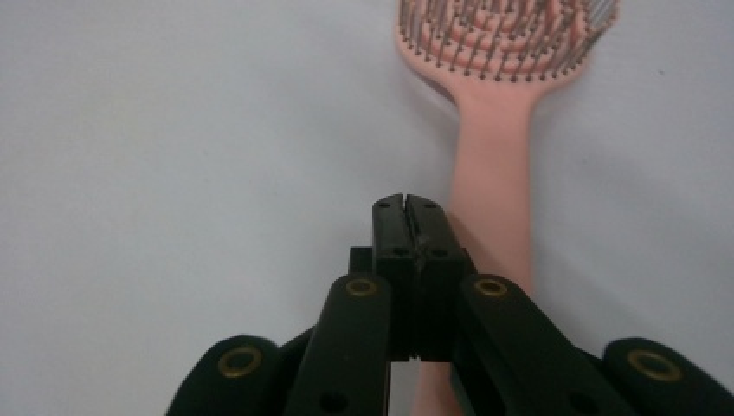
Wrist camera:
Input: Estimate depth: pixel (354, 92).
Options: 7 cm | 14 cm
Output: 14 cm
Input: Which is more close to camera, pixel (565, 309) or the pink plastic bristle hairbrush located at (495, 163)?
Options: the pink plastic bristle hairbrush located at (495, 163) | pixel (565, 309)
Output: the pink plastic bristle hairbrush located at (495, 163)
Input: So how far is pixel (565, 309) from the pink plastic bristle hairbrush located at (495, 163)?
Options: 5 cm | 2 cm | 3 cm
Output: 5 cm
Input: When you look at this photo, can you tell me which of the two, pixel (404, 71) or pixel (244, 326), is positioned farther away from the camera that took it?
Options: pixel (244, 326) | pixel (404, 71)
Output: pixel (404, 71)
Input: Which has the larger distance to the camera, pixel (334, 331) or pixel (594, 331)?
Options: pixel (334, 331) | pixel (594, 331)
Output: pixel (594, 331)
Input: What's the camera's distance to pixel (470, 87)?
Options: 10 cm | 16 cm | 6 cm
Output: 10 cm
